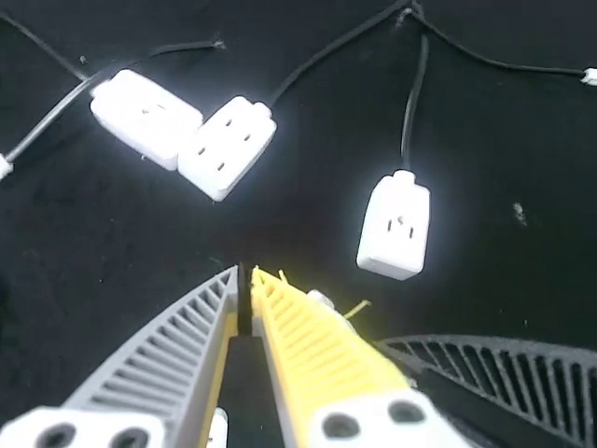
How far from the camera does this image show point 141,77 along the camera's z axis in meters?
0.220

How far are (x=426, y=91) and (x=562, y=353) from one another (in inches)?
8.18

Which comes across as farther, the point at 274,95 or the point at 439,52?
the point at 439,52

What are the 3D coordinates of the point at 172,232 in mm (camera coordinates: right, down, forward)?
(-59, 8, 216)

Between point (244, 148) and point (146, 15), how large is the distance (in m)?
0.111

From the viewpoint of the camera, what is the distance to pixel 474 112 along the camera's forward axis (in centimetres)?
26.9

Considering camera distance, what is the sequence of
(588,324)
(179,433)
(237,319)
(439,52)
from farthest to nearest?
(439,52)
(588,324)
(237,319)
(179,433)

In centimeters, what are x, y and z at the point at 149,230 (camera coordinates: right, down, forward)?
(-7.0, 0.6, 21.5)

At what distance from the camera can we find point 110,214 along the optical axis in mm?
214

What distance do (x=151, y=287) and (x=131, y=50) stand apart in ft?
0.446

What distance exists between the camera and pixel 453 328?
0.739 ft

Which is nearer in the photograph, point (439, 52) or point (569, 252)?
point (569, 252)

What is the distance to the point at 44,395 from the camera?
18.6cm

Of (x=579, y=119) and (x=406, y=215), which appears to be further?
(x=579, y=119)

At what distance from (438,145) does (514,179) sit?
0.166 feet

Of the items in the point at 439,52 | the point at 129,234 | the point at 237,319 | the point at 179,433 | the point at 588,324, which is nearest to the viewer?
the point at 179,433

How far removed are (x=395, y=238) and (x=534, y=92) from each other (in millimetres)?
157

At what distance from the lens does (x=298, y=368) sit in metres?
0.086

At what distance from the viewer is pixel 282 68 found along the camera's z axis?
0.257 meters

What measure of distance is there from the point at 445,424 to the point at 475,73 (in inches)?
10.38

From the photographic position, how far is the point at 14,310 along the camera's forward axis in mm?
194

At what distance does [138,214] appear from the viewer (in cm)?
21.6

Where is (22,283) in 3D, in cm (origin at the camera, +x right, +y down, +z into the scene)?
(-12.3, 3.1, 19.8)
